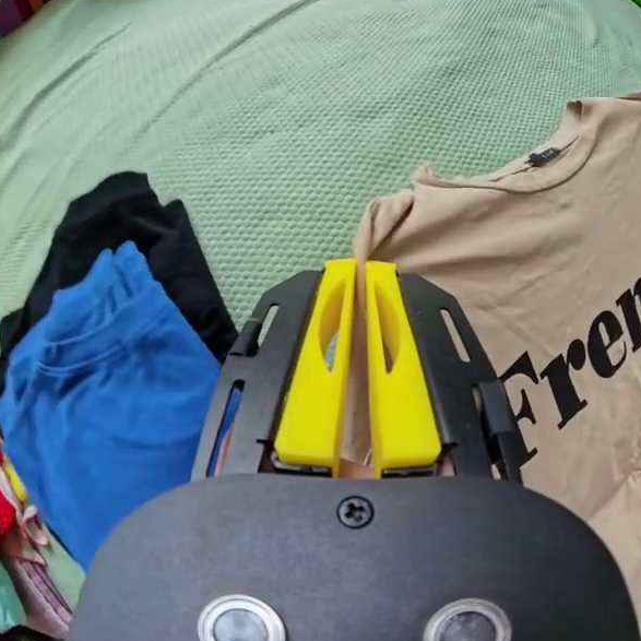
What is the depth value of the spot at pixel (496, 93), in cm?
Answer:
Roughly 26.4 cm.
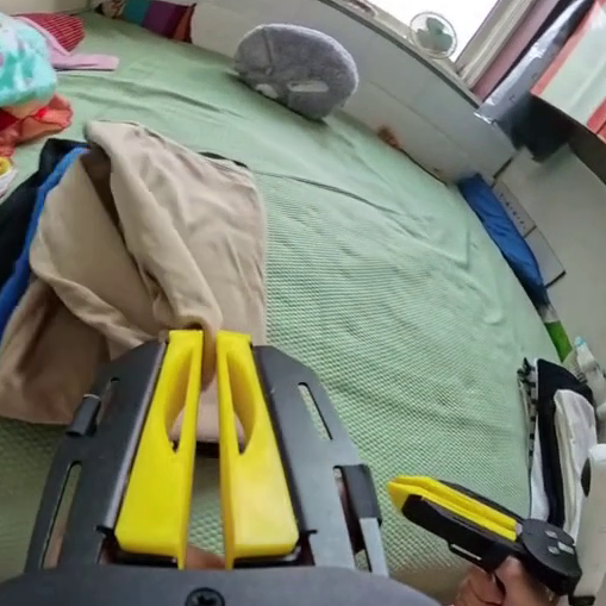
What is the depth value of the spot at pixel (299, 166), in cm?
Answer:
Roughly 81.5 cm.
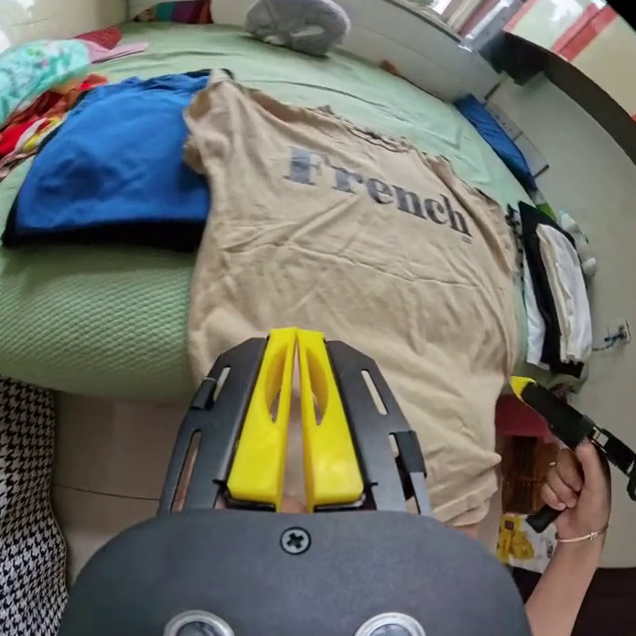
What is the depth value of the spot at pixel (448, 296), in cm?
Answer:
Roughly 40.8 cm.
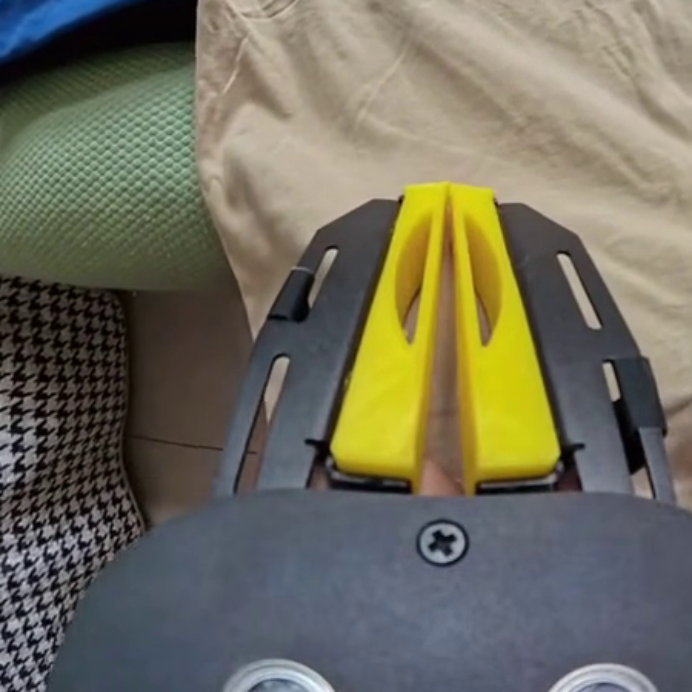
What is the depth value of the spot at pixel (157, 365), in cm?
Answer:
Roughly 87.6 cm.
